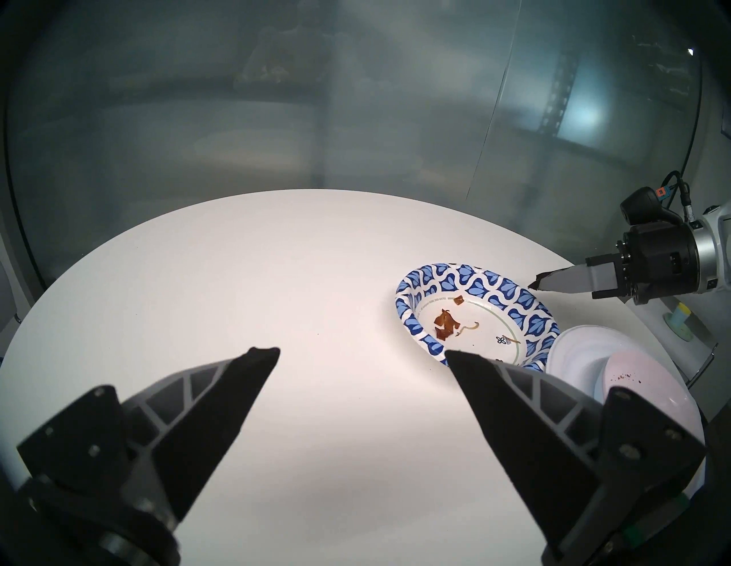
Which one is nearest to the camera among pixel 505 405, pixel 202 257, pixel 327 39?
pixel 505 405

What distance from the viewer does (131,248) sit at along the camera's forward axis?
364 mm

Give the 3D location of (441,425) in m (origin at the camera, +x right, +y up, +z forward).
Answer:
(0.066, -0.123, 0.228)

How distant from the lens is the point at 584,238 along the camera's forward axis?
1.09m

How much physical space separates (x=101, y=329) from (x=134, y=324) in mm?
38

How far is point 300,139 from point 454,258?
18.83 inches

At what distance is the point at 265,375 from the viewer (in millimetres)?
100

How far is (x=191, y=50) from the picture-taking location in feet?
1.56

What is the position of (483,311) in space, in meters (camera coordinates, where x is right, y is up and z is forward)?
(0.157, -0.039, 0.360)

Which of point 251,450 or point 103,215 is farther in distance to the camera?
point 103,215

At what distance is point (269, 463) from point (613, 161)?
4.443 feet

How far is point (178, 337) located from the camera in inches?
10.18

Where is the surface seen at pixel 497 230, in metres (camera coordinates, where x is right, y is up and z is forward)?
(0.299, 0.114, 0.607)

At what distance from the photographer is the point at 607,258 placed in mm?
249

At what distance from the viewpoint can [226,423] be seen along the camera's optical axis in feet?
0.26

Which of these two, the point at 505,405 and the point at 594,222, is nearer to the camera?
the point at 505,405

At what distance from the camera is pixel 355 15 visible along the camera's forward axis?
51.0cm

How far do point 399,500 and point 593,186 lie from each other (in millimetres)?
1247

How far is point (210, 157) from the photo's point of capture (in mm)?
633

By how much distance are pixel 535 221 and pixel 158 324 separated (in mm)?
1142

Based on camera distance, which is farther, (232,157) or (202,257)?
(232,157)

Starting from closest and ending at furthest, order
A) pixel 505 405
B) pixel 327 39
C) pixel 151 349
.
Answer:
pixel 505 405, pixel 151 349, pixel 327 39

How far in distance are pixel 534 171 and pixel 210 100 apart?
95.1 centimetres
